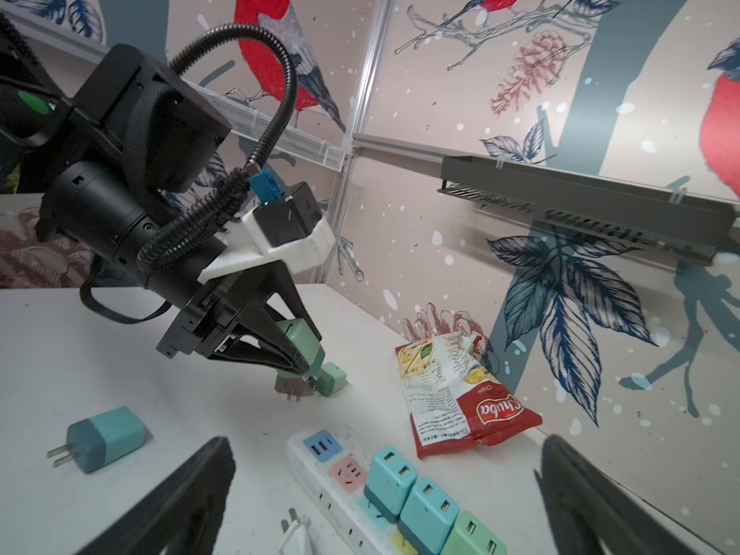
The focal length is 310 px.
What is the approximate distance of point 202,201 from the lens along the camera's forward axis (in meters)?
0.205

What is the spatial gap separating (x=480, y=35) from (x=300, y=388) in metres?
0.788

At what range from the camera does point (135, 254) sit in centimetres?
22.0

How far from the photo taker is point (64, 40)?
0.493 metres

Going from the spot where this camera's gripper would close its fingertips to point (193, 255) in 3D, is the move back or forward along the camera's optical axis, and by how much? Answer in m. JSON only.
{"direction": "forward", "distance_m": 0.136}

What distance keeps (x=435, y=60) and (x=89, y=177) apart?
0.790 metres

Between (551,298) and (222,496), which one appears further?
(551,298)

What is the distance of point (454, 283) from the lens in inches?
28.66

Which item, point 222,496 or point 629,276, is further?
point 629,276

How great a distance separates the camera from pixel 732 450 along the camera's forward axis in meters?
0.424

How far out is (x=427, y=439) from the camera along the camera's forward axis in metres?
0.427

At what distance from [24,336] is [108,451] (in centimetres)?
25.6

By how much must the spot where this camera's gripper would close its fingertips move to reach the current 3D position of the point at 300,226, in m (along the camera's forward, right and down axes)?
(0.099, -0.046, -0.079)

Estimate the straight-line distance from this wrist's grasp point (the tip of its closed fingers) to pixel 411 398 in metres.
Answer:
0.440

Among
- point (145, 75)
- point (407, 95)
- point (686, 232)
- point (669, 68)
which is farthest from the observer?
point (407, 95)

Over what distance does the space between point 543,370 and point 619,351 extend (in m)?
0.130

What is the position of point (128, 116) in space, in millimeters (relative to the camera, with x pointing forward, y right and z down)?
(204, -152, -95)

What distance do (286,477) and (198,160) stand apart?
0.301 meters

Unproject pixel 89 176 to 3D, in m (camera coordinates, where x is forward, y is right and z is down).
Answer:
(0.212, -0.182, -0.062)

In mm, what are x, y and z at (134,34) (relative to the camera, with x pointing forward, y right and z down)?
(560, -409, -397)

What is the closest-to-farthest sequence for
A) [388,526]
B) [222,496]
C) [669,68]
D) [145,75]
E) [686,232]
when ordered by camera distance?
[222,496] < [145,75] < [388,526] < [686,232] < [669,68]

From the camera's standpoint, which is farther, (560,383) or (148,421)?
(560,383)

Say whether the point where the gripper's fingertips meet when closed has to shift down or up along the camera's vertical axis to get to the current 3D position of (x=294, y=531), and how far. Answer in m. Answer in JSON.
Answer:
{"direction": "down", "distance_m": 0.147}

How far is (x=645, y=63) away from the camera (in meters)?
0.497

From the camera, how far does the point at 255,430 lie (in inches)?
15.24

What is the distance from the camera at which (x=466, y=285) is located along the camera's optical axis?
27.87 inches

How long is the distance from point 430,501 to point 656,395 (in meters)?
0.465
